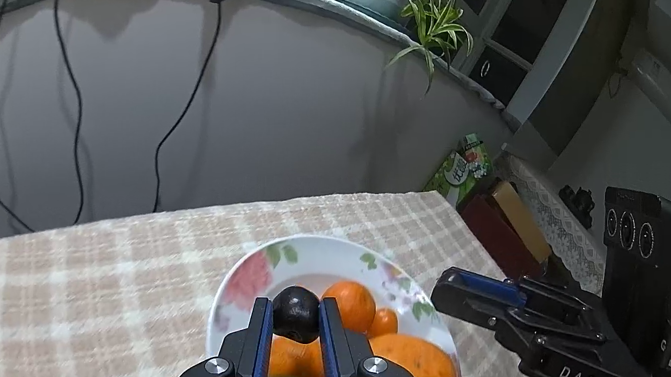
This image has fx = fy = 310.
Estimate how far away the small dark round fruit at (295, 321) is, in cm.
13.3
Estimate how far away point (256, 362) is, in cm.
8.3
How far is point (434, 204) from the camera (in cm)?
43.3
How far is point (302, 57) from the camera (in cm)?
37.4
